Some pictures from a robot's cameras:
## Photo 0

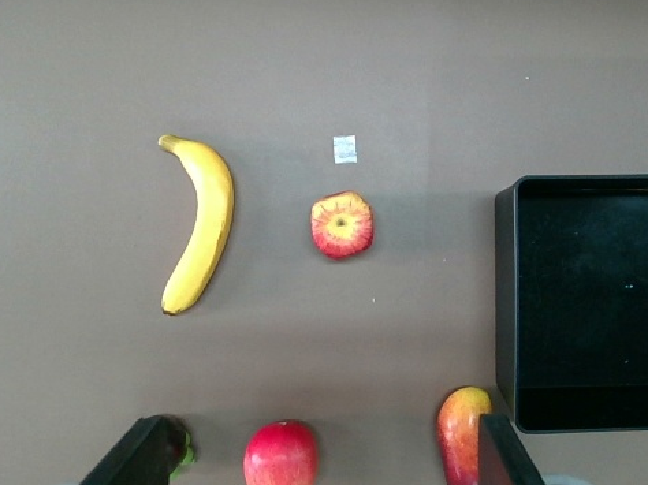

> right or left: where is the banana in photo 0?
left
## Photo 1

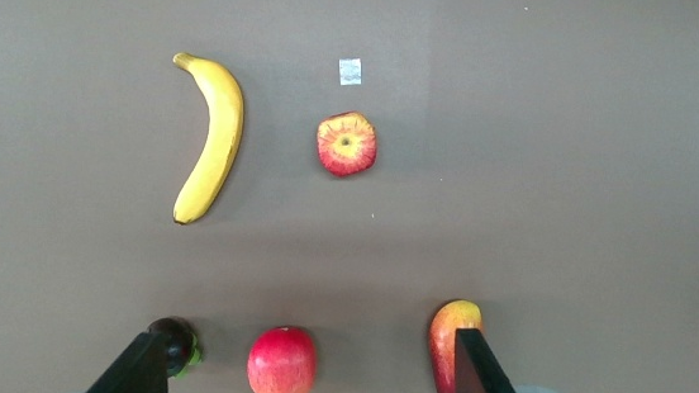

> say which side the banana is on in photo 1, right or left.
left
